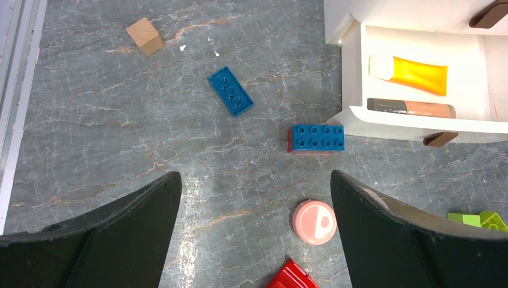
If I draw an arrow from the blue brick seen at x=316, y=138 to the gripper, does it point left or right?
left
Using the usual image convention with the origin at the top-left corner, which has a smaller row index: the blue brick seen at x=316, y=138 or the pink disc seen at x=313, y=222?
the blue brick
Holding the gripper still, which way must the pink disc seen at x=313, y=222 be shifted, left or right as the camera sees it, to end up at the gripper?
left
